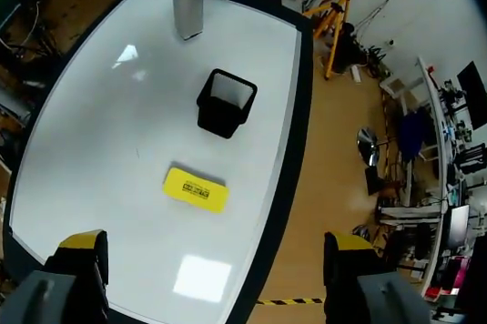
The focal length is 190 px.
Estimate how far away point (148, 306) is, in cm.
27.8
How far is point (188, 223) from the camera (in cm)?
33.0
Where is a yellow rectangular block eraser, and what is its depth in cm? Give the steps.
Position in the image: (207, 195)
Opposite edges: (166, 179), (225, 201)
Span in pixels = sqrt((225 - 166)**2 + (201 - 179)**2) = 63 px
Physical span ~ 10.7 cm
Depth = focal length * physical span / span in pixels = 190 * 10.7 / 63 = 32.3 cm
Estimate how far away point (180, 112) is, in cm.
37.4
